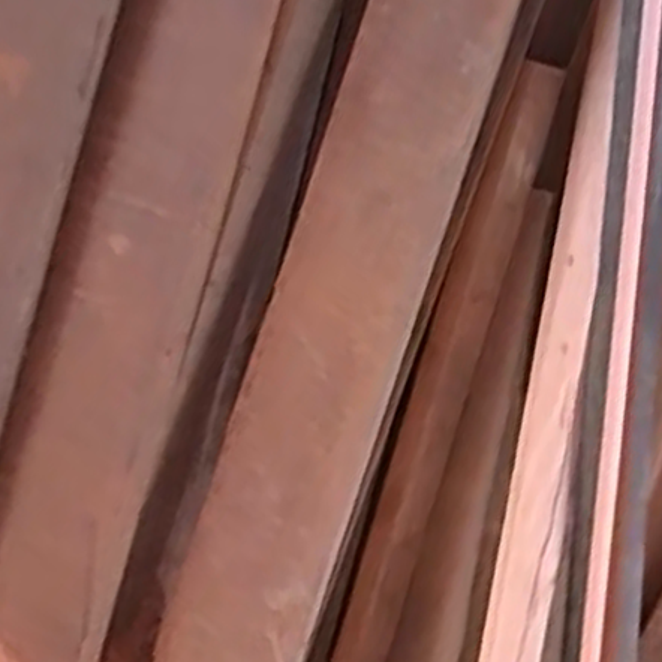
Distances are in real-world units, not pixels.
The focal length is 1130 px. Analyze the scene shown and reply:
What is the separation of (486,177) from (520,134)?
0.161ft

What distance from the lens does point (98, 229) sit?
87.7cm

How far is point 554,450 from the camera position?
2.917 feet

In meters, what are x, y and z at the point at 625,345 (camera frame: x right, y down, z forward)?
(0.226, 0.011, 0.853)

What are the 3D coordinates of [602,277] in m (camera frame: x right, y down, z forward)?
(0.212, -0.041, 0.866)

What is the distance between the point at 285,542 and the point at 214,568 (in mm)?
63

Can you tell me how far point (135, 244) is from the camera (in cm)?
88.0

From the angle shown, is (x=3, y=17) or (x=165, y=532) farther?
(x=165, y=532)

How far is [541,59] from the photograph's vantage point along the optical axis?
2.896ft

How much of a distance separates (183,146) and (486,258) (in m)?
0.266

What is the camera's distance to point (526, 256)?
927mm

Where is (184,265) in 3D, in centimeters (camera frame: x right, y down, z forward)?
(-11.3, -5.1, 88.6)

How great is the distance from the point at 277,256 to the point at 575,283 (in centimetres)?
24.1

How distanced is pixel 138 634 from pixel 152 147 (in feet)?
1.323

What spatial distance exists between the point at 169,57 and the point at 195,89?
0.098 ft

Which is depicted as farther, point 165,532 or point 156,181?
point 165,532

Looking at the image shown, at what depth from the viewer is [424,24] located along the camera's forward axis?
2.793 feet

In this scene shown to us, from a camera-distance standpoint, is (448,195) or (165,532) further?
(165,532)

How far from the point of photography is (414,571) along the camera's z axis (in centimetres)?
97.9

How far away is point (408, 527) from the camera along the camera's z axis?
97.5cm

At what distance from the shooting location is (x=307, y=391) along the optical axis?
896 millimetres
